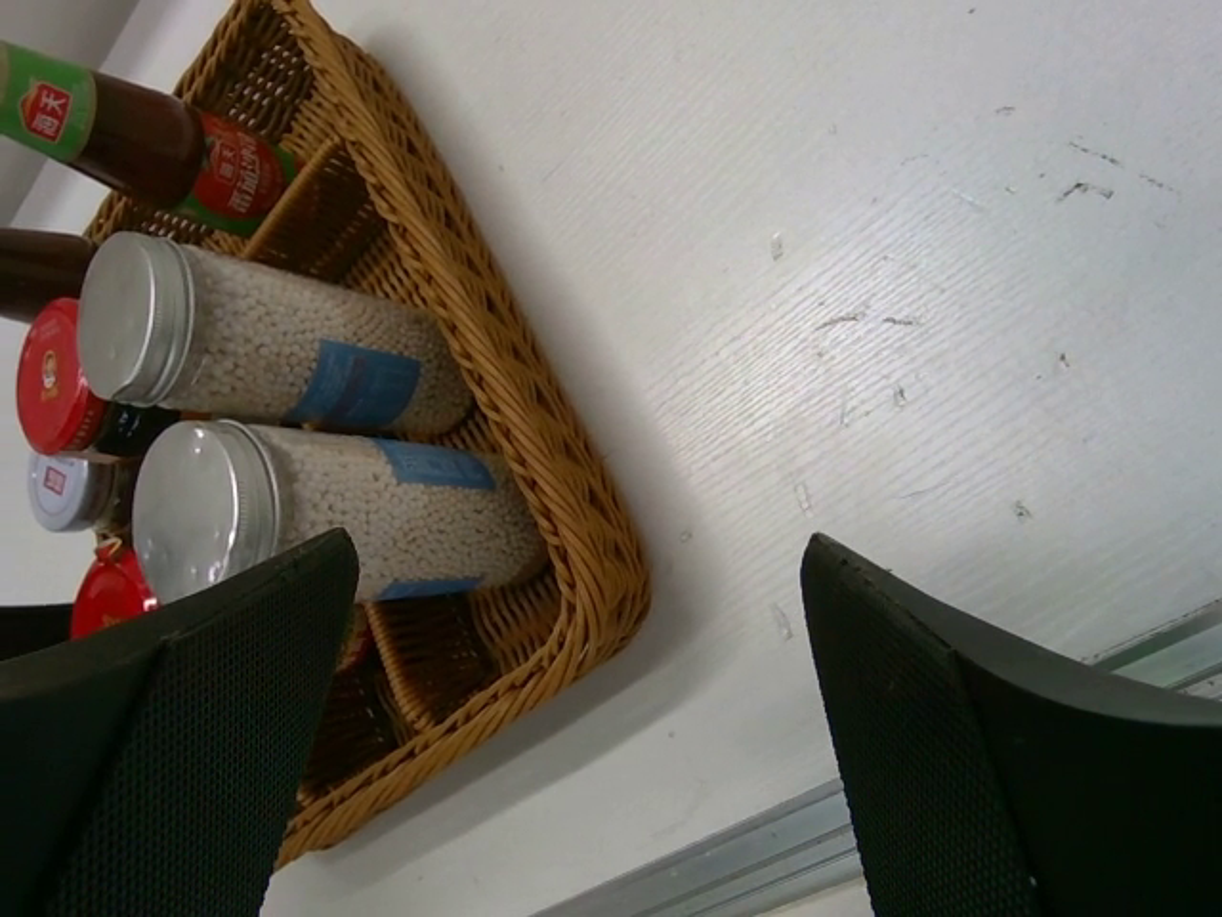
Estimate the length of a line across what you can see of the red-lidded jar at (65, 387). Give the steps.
Physical span ≈ 6.8 cm
Edge pixels: (25, 342), (128, 457)
Span in the image = √((128 - 25)² + (457 - 342)²) = 154 px
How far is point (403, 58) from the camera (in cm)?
41.2
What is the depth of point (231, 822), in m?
0.100
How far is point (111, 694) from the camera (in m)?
0.075
